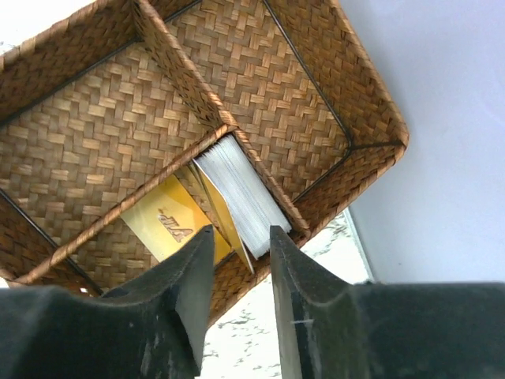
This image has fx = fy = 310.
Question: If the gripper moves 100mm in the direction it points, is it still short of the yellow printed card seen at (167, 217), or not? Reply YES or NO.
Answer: NO

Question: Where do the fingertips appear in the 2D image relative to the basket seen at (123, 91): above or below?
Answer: below

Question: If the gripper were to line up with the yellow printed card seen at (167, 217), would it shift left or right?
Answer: left

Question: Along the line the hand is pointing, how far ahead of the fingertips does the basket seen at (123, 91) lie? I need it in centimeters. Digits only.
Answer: 13.7

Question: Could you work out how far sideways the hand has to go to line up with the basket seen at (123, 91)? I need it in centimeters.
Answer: 9.8 to the left

